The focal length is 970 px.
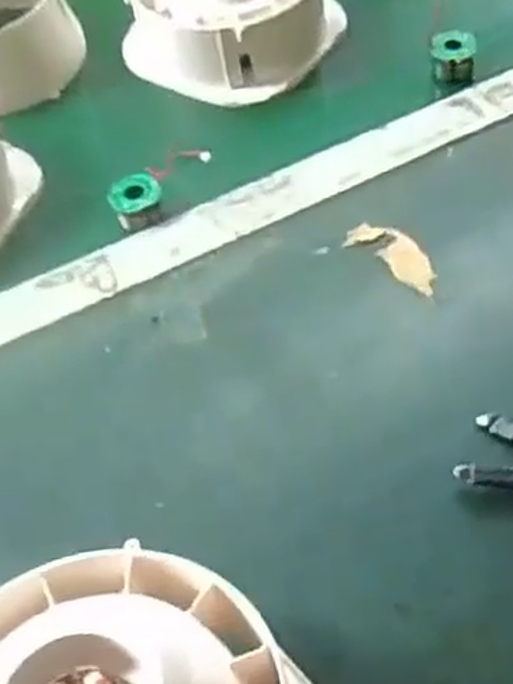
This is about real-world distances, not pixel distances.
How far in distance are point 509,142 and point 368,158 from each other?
8.9cm

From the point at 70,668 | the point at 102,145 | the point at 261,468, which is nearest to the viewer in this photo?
the point at 70,668

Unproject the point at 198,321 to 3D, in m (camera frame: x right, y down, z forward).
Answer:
(-0.031, -0.010, 0.547)

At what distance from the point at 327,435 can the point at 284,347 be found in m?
0.07

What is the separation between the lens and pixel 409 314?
0.53m

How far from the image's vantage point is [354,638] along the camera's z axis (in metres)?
0.41

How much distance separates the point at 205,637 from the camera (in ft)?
1.09

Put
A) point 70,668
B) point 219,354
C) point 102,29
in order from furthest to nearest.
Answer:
point 102,29
point 219,354
point 70,668

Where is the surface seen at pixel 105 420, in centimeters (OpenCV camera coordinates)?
(-7.7, 4.2, 51.2)

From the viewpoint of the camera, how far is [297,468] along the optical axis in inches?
18.60

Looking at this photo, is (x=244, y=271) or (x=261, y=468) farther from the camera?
(x=244, y=271)

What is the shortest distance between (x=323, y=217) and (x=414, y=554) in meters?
0.23

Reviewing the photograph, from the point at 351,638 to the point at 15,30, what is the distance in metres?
0.45

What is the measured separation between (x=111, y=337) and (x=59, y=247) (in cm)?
10.8

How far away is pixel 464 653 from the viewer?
1.311ft

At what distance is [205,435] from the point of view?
49.7 centimetres

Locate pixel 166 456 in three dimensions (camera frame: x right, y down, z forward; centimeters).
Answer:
(-4.5, 5.8, 49.1)

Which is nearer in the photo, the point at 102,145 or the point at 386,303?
the point at 386,303

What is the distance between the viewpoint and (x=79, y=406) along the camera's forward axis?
519 millimetres

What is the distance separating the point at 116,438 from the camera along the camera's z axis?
0.50 meters

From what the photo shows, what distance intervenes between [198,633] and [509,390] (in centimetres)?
22.0

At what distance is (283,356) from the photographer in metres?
0.53

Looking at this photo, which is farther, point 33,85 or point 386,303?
point 33,85
